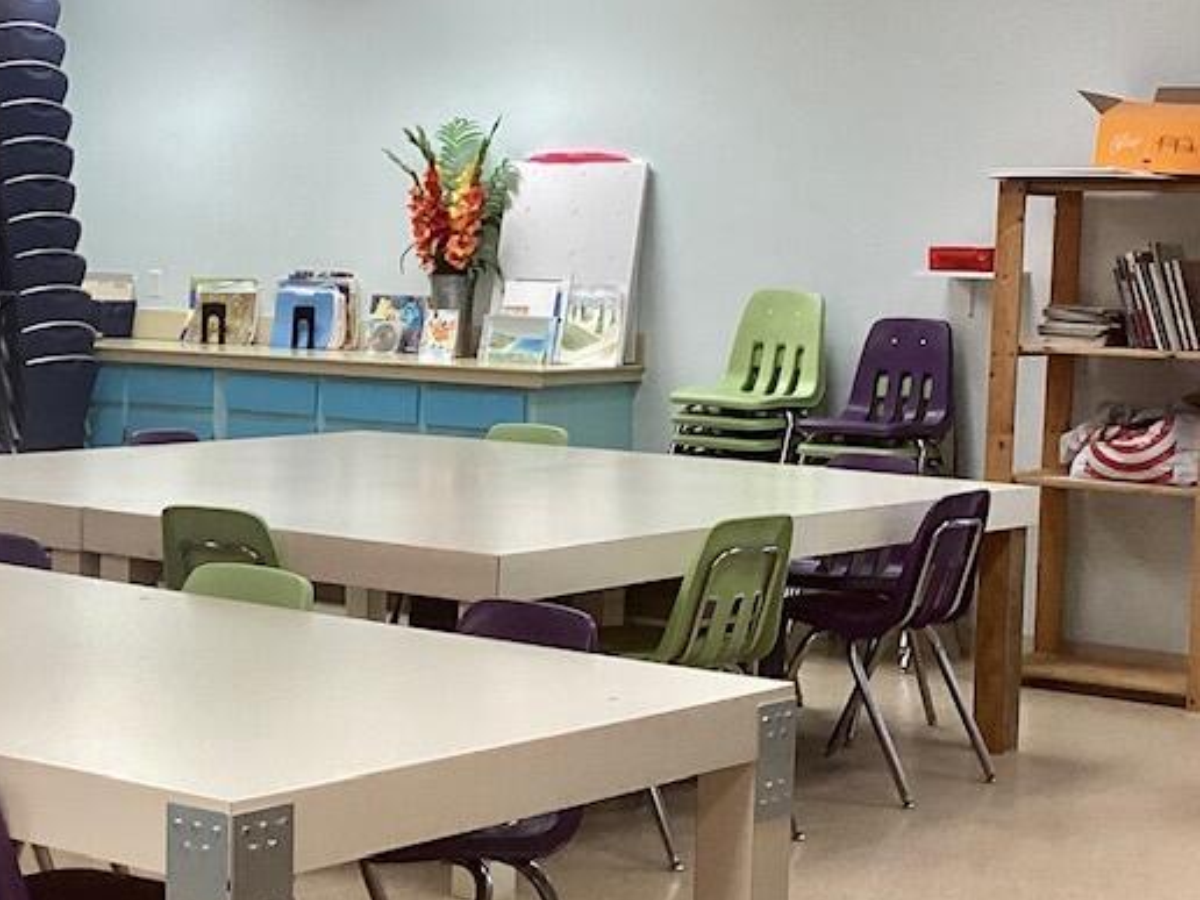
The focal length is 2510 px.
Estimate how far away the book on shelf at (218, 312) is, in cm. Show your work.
Edge pixels: (190, 312), (259, 312)
True size: about 29.7 cm
Size in pixels = 259 - 190 = 69 px
Depth = focal length * true size / size in pixels = 2510 * 29.7 / 69 = 1080.4 cm
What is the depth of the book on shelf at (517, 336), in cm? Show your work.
Edge pixels: (479, 340), (556, 340)
True size: about 30.0 cm
Size in pixels = 556 - 479 = 77 px
Depth = focal length * true size / size in pixels = 2510 * 30.0 / 77 = 977.9 cm
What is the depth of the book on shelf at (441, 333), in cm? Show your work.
Edge pixels: (439, 309), (439, 364)
True size: about 22.3 cm
Size in pixels = 364 - 309 = 55 px
Depth = focal length * true size / size in pixels = 2510 * 22.3 / 55 = 1017.7 cm
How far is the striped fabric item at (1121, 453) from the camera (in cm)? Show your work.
Edge pixels: (1067, 449), (1178, 449)
True size: about 35.7 cm
Size in pixels = 1178 - 1067 = 111 px
Depth = focal length * true size / size in pixels = 2510 * 35.7 / 111 = 807.3 cm
